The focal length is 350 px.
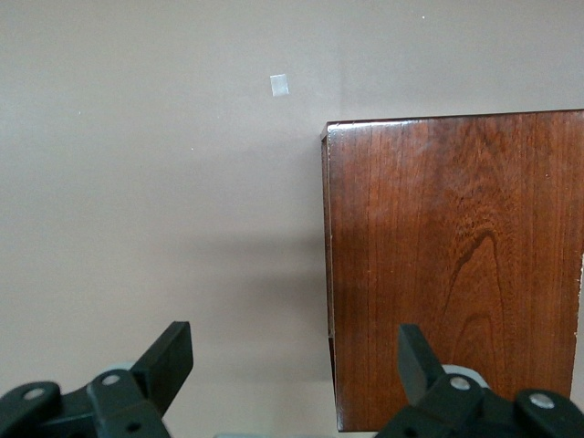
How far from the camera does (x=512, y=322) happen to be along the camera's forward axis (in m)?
0.369

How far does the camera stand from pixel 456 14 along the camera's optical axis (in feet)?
1.646

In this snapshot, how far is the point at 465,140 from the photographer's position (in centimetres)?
33.5

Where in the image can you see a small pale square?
[279,84]

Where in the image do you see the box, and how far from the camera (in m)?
[455, 264], 0.358 m

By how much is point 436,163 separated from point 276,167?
268 millimetres

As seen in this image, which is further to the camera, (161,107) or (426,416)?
(161,107)

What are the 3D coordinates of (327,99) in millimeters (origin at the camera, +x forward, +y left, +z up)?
(529, -48, 185)

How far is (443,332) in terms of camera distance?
373 millimetres

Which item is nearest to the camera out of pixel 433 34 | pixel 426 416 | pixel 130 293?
pixel 426 416

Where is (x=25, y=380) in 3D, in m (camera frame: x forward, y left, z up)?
(0.624, 0.480, -0.279)

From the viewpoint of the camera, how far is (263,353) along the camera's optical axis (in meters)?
0.606

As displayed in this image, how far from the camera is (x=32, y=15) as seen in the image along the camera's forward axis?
0.517 metres

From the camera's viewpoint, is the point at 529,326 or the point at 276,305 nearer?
the point at 529,326

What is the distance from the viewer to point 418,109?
1.734 feet

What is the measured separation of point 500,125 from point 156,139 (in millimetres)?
463

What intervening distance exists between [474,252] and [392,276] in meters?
0.085

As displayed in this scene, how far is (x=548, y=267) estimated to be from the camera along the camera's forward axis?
1.169ft

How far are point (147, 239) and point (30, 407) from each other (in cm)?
50.8
